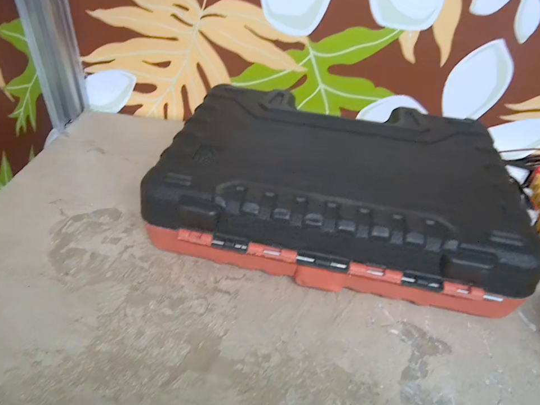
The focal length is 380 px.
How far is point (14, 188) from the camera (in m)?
0.34
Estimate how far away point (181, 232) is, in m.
0.26
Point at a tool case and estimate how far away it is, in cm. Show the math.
Location: (341, 204)
Endpoints: (155, 164), (535, 227)
Apparent size = √((535 − 155)² + (227 − 164)²) = 385 px
True size ≈ 25.4 cm
Depth = focal length × true size ÷ apparent size = 380 × 25.4 ÷ 385 = 25.1 cm
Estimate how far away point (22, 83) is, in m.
0.42
